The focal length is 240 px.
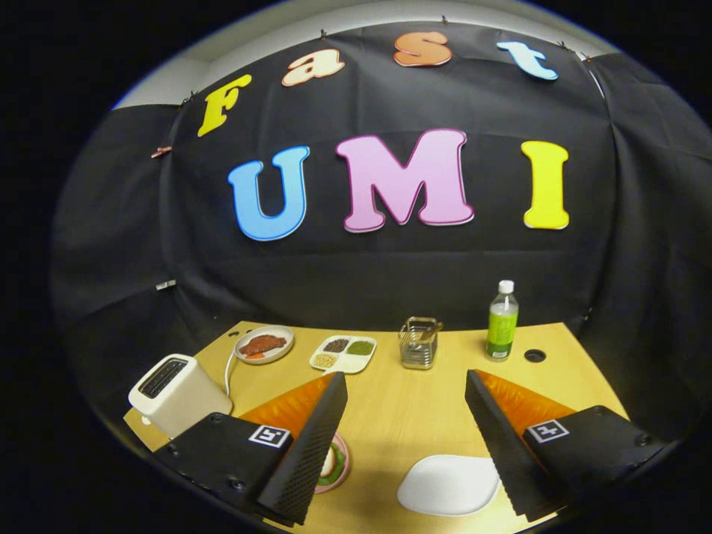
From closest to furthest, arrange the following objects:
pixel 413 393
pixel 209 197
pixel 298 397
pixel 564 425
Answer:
pixel 564 425 → pixel 298 397 → pixel 413 393 → pixel 209 197

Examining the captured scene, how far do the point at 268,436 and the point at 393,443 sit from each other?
36.5 cm

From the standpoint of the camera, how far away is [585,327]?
0.603 metres

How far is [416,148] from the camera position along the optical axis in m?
0.594

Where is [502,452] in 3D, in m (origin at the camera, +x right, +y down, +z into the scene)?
(0.054, 0.089, 0.058)

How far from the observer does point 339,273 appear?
0.770m

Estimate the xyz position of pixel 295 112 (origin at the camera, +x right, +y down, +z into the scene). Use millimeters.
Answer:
(-242, -592, 655)

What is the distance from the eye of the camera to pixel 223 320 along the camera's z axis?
1.040 metres

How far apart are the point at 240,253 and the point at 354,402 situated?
723 mm

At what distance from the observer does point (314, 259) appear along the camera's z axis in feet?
2.569

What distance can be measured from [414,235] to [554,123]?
64.0 cm

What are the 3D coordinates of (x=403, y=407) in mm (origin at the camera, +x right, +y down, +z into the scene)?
(77, 309, 394)

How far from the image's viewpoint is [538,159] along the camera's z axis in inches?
19.66

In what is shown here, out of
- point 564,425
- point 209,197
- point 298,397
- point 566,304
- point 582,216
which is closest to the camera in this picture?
point 564,425

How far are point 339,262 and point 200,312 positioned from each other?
0.839 metres

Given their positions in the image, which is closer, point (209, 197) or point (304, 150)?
point (304, 150)

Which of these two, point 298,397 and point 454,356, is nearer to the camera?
point 298,397

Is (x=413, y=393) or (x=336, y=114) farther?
(x=336, y=114)

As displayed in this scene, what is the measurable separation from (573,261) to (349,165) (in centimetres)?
77.5

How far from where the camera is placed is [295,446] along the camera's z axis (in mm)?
68

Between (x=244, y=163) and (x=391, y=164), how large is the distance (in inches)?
21.28

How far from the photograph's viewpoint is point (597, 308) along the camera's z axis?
1.806ft

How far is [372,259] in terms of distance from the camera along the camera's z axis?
2.384 ft
